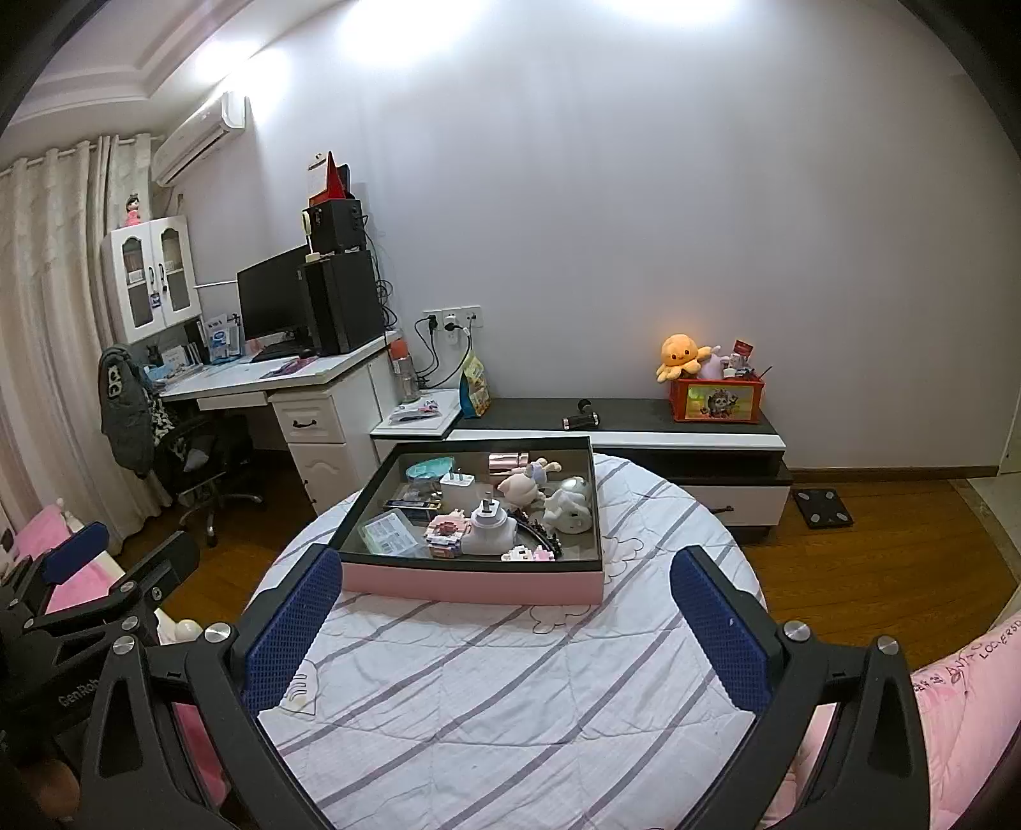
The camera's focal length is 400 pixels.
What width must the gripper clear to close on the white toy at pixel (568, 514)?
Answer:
In reality, the white toy at pixel (568, 514) is 0.054 metres wide.
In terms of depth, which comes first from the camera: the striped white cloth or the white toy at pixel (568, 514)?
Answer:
Of the striped white cloth and the white toy at pixel (568, 514), the shallower in depth is the striped white cloth.
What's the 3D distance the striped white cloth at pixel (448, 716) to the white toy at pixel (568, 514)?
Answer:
The real-world distance between the striped white cloth at pixel (448, 716) and the white toy at pixel (568, 514) is approximately 0.244 metres.
